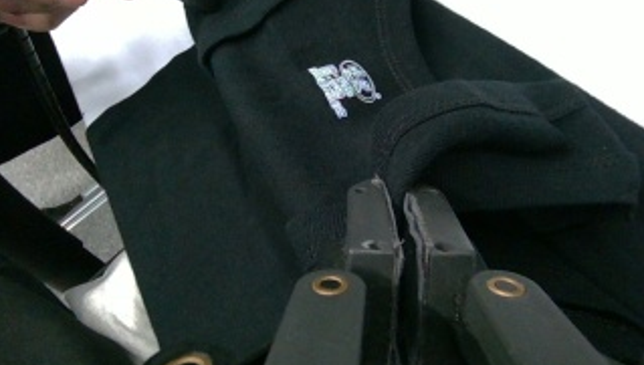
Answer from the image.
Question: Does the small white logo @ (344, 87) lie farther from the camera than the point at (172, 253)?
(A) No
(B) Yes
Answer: A

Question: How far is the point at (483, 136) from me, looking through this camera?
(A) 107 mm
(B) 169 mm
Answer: A

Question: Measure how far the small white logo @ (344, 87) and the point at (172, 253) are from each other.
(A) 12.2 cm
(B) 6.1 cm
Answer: A

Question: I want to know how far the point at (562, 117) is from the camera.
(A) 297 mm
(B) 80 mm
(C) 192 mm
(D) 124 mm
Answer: D

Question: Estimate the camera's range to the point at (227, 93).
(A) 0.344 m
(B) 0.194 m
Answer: B

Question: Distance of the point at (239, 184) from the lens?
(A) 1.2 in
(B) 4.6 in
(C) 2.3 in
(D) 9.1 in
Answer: D

